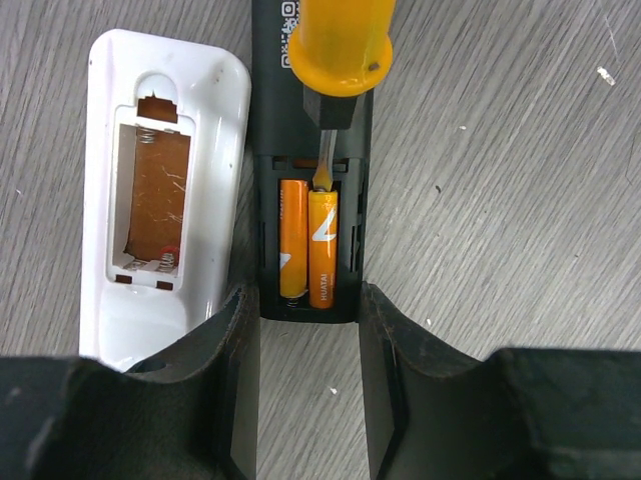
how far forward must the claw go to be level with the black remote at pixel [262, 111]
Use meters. 0.030 meters
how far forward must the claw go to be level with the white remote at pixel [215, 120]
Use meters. 0.025 meters
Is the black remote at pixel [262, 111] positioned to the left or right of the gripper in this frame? left
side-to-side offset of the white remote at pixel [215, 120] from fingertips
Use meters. left: 0.029 meters
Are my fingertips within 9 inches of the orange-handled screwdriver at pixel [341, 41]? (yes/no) yes
